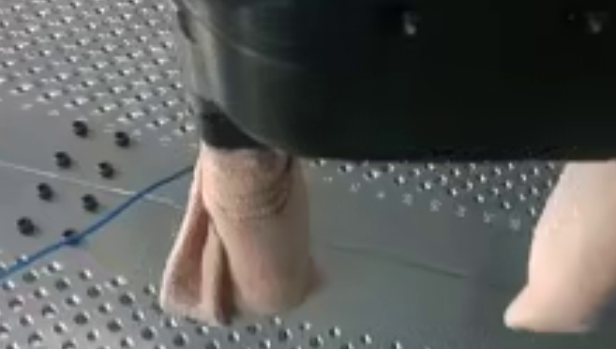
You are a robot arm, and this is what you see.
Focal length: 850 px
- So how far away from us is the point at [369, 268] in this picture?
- 56.6 centimeters.
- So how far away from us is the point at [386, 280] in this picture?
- 56.2 centimeters.
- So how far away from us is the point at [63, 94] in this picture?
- 64.4 centimeters.
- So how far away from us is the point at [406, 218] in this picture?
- 59.8 centimeters.
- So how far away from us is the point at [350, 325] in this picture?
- 53.7 centimeters.
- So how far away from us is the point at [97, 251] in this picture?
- 55.6 centimeters.
